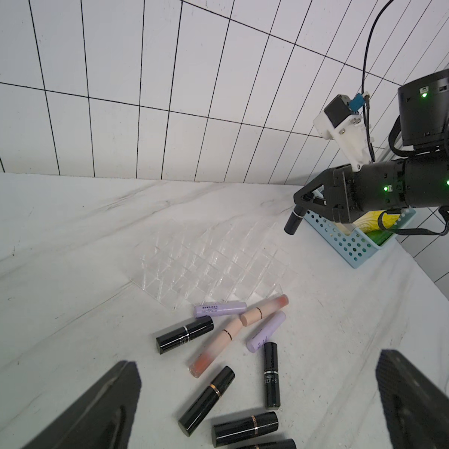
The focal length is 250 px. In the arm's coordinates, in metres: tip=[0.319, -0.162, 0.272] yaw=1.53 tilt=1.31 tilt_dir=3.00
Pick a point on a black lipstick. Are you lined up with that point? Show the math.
Black lipstick: pixel (293, 223)
Spot straight below the gripper: below the image
Error right in the image ~ 0.115 m
Error up in the image ~ 0.229 m
Image right, in the arm's axes = (cos(yaw), sin(yaw)) = (cos(1.53), sin(1.53)) = (0.041, 0.999)
Image up, in the arm's axes = (-sin(yaw), cos(yaw)) = (-0.999, 0.041)
Move = error right * image right + error up * image up = 0.115 * (0.041, 0.999) + 0.229 * (-0.999, 0.041) = (-0.224, 0.124) m
Goal = tip + move = (0.319, -0.162) + (-0.224, 0.124) = (0.095, -0.038) m
Length of the move = sqrt((-0.224)**2 + 0.124**2) = 0.256 m
Lined up (within 0.02 m)? 0.256 >= 0.02, so no
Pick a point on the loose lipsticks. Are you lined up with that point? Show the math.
Loose lipsticks: pixel (206, 399)
Spot straight below the gripper: below the image
Error right in the image ~ 0.043 m
Error up in the image ~ 0.051 m
Image right, in the arm's axes = (cos(yaw), sin(yaw)) = (cos(1.53), sin(1.53)) = (0.041, 0.999)
Image up, in the arm's axes = (-sin(yaw), cos(yaw)) = (-0.999, 0.041)
Move = error right * image right + error up * image up = 0.043 * (0.041, 0.999) + 0.051 * (-0.999, 0.041) = (-0.049, 0.045) m
Goal = tip + move = (0.319, -0.162) + (-0.049, 0.045) = (0.270, -0.117) m
Length of the move = sqrt((-0.049)**2 + 0.045**2) = 0.067 m
Lined up (within 0.02 m)? 0.067 >= 0.02, so no
